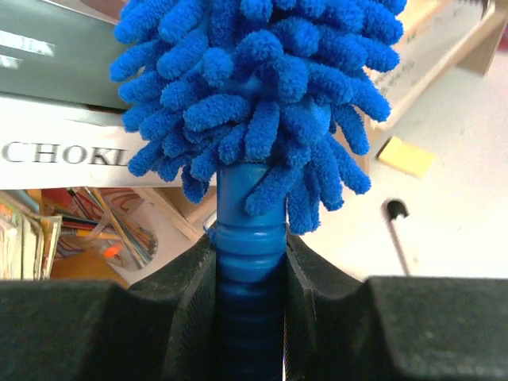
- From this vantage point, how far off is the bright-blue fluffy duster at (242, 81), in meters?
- 0.091 m.
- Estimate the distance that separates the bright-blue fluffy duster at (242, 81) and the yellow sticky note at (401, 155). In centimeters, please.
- Somewhere around 51.1 cm.
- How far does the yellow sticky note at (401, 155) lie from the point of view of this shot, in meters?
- It's 0.532 m away.
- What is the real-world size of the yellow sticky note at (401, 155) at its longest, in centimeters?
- Looks like 7.9 cm.
